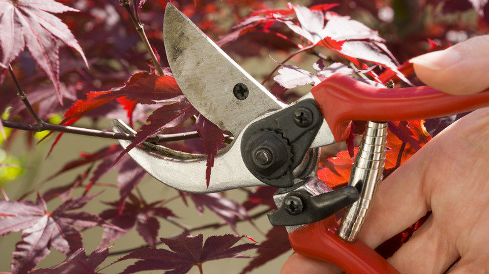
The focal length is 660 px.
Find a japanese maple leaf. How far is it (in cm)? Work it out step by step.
Pixel: (343, 37)
Endpoints: (292, 6), (409, 81)
Size in the image = sqrt((409 - 292)**2 + (81 - 6)**2) = 139 px
Real size ~ 5.8 cm
Distance = focal length * real size / size in the image = 660 * 5.8 / 139 = 27.5 cm
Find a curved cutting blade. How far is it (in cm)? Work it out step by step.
Pixel: (190, 166)
Endpoints: (120, 144), (264, 185)
Size in the image = sqrt((264 - 120)**2 + (185 - 144)**2) = 150 px
Real size ~ 5.7 cm
Distance = focal length * real size / size in the image = 660 * 5.7 / 150 = 25.1 cm
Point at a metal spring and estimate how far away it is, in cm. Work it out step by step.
Pixel: (365, 179)
Endpoints: (349, 240), (379, 122)
Size in the image = sqrt((379 - 349)**2 + (240 - 122)**2) = 122 px
Real size ~ 4.3 cm
Distance = focal length * real size / size in the image = 660 * 4.3 / 122 = 23.3 cm
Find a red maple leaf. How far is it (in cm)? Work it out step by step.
Pixel: (392, 155)
Endpoints: (320, 177), (429, 135)
Size in the image = sqrt((429 - 320)**2 + (177 - 135)**2) = 117 px
Real size ~ 4.7 cm
Distance = focal length * real size / size in the image = 660 * 4.7 / 117 = 26.5 cm
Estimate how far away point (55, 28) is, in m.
0.266
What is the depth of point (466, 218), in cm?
26.9
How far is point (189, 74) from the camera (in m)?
0.244
